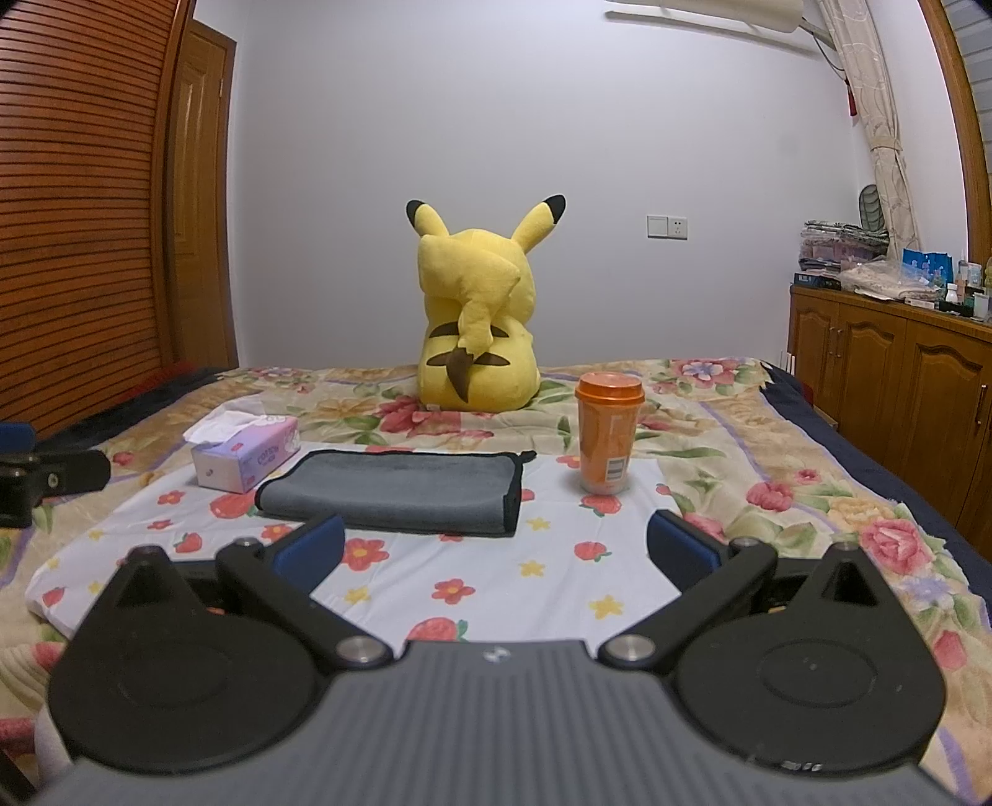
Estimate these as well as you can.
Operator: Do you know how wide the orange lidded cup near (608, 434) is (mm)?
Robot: 66 mm
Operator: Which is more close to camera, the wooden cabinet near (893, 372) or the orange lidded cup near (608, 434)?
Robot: the orange lidded cup
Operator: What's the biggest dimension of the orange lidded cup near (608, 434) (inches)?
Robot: 5.8 in
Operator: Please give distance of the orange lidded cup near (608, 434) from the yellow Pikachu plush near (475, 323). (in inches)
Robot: 15.1 in
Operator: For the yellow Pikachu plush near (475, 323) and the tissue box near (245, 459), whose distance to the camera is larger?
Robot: the yellow Pikachu plush
